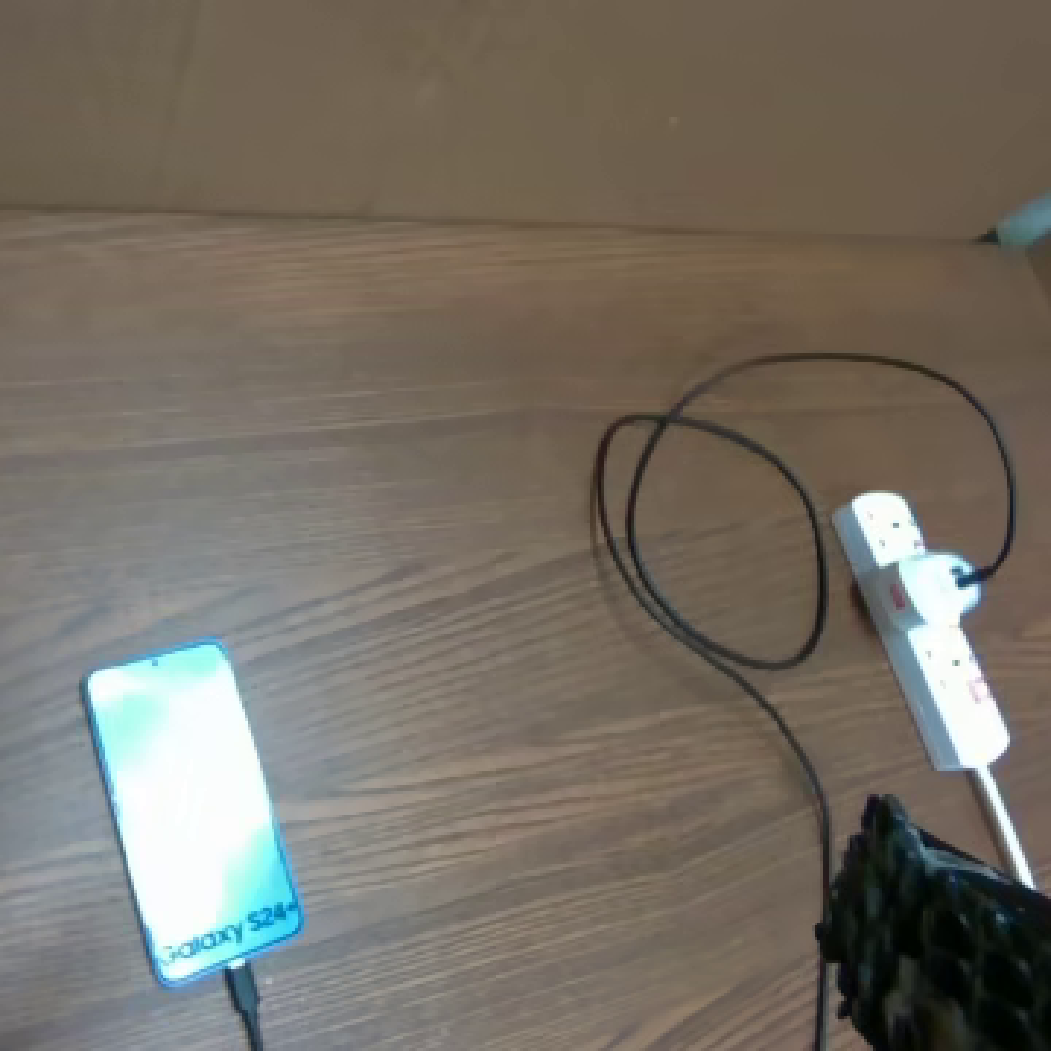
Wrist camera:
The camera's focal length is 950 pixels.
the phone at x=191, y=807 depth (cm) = 48.0
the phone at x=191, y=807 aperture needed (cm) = 7.6
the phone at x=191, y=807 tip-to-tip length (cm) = 15.5
